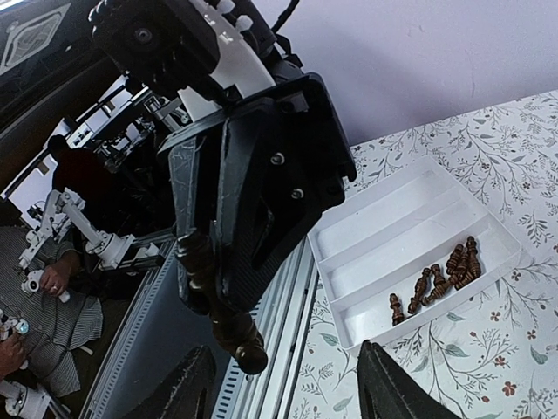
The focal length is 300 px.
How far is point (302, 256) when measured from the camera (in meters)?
0.540

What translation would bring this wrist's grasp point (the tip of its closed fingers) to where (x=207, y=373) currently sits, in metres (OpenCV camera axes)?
(-0.028, 0.007, 0.000)

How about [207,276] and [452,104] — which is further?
[452,104]

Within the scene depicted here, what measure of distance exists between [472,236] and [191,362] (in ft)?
1.365

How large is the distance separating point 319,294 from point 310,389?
6.12 inches

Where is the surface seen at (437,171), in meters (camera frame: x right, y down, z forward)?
(0.280, -0.064, 0.478)

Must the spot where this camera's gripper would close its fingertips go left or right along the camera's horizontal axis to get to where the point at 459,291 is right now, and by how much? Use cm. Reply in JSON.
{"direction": "right", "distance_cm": 21.1}

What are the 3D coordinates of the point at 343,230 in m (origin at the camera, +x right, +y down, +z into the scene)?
(0.114, 0.041, 0.527)

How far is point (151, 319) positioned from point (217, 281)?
67.0cm

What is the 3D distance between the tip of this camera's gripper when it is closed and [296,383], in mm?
334

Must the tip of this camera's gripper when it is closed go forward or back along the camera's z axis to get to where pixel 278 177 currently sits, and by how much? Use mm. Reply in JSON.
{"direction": "forward", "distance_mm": 47}

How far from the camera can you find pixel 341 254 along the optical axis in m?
0.464

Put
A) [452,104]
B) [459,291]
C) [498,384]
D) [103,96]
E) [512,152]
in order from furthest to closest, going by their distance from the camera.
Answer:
[103,96] > [452,104] > [512,152] > [459,291] > [498,384]

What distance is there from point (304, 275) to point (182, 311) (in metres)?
0.300

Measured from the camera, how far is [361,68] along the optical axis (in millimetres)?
627

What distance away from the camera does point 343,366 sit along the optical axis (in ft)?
1.150

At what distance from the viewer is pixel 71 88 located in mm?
3016

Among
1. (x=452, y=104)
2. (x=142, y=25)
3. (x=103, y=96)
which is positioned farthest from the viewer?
(x=103, y=96)

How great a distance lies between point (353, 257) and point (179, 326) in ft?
1.291

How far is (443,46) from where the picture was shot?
20.84 inches

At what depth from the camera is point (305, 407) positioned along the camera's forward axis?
0.331 m

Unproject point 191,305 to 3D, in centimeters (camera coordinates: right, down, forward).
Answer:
(-3.3, 3.6, 10.2)

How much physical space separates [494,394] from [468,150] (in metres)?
0.431

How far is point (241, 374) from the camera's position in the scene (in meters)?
0.418

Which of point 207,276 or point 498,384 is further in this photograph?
point 498,384

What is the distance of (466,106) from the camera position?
609 mm

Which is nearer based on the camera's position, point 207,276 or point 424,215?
point 207,276
